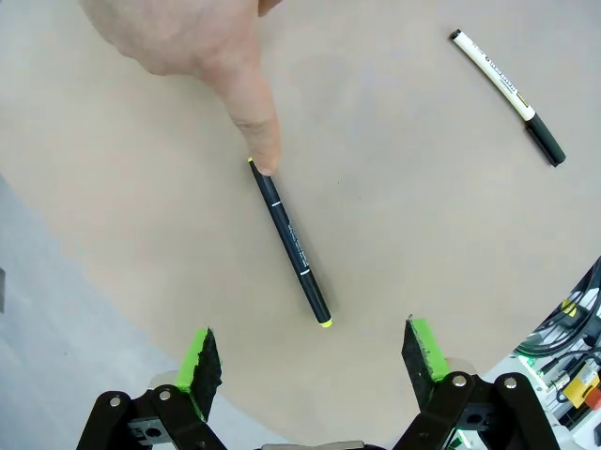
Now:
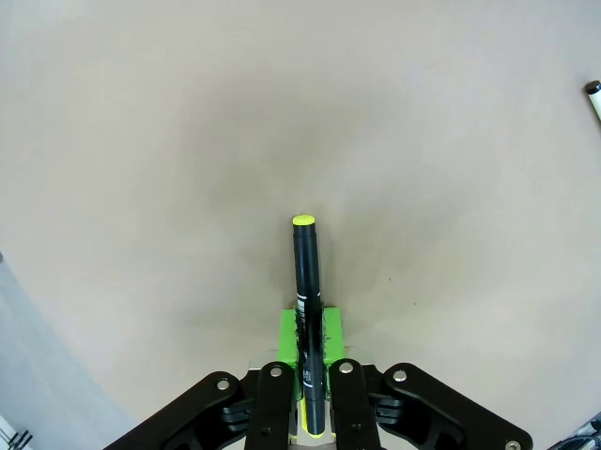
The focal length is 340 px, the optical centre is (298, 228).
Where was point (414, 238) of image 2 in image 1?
[346, 155]
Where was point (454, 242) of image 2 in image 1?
[374, 153]
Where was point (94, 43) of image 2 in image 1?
[119, 67]
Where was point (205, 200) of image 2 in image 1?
[210, 155]
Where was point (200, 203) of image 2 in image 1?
[207, 158]
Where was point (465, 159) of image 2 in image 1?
[368, 100]
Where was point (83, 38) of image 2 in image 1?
[110, 65]
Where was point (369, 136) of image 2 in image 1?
[305, 97]
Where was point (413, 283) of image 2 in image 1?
[354, 186]
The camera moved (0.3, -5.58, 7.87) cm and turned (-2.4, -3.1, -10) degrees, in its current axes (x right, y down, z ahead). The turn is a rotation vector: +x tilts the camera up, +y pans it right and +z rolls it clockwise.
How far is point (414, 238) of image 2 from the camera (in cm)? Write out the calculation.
In image 1: (346, 155)
Lens distortion: small
With the camera's turn undone = (346, 155) rotated by (2.4, 3.1, 10) degrees = (379, 150)
Parallax in y = 150 - 238 = -88 px
Pixels from centre = 150 - 228 = -78 px
Depth = (focal length × move down - pixels from centre × move ahead) / parallax = (340 × (-5.58) - (-78) × 7.87) / (-88) = (-1897.2 - (-613.86)) / (-88) = -1283.34 / (-88) = 14.6 cm
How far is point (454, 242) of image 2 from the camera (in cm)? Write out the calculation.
In image 1: (374, 153)
Lens distortion: too large to triangulate
Depth ≈ 14.1 cm
